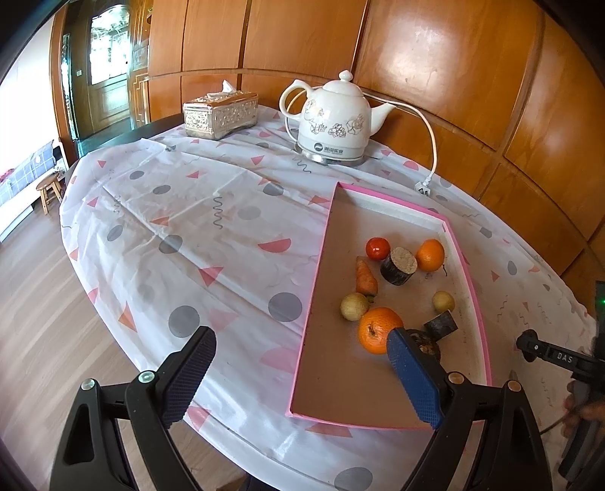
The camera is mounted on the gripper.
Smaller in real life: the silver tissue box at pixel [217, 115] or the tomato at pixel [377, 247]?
tomato
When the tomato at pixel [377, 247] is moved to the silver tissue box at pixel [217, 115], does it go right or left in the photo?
left
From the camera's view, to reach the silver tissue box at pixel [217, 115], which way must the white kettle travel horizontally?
left
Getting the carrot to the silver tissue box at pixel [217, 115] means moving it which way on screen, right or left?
left
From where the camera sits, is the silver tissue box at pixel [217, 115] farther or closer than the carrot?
farther
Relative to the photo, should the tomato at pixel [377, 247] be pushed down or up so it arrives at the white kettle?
up
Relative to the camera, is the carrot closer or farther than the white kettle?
closer
